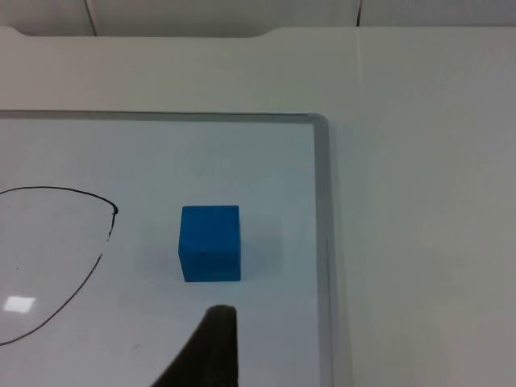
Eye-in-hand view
The width across the blue cube at 210,243 works out to 1.9 in.
Seen from the camera, the blue cube at 210,243 lies at a depth of 15.5 in.
